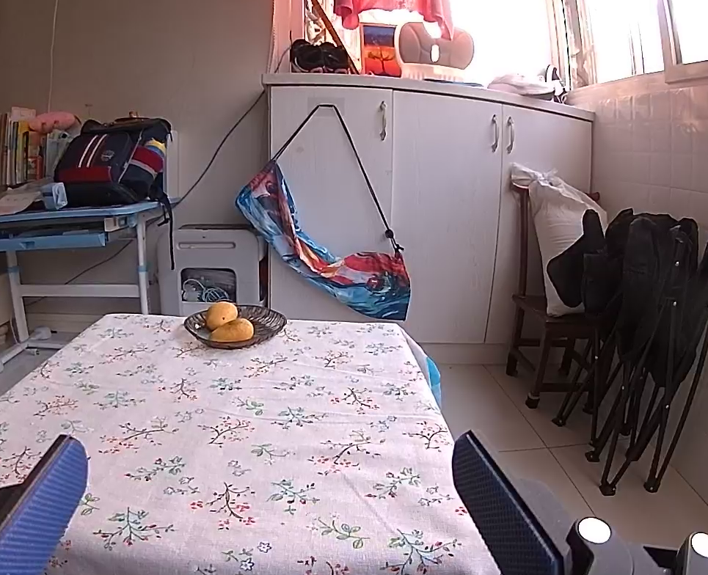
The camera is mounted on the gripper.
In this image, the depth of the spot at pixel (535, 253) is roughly 154.1 centimeters.
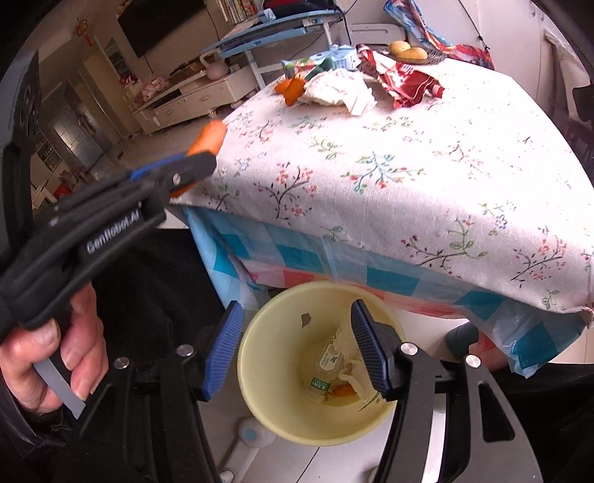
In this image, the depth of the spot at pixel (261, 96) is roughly 30.2 centimeters.
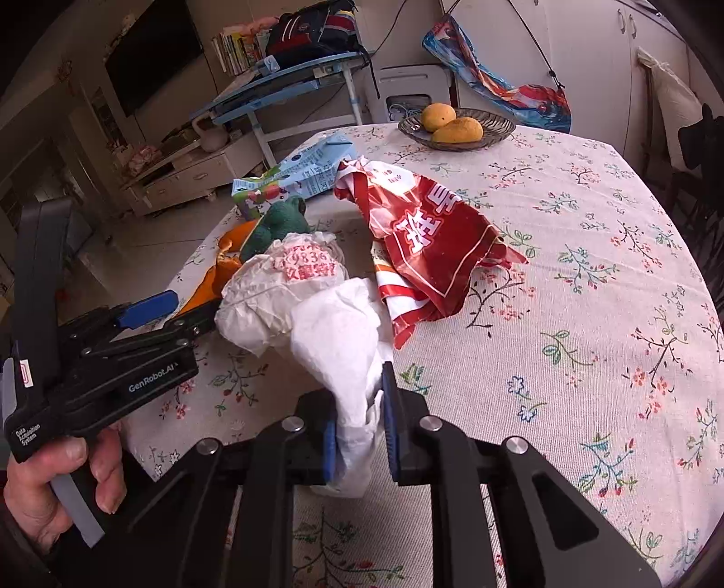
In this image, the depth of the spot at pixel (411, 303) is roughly 14.1 centimeters.
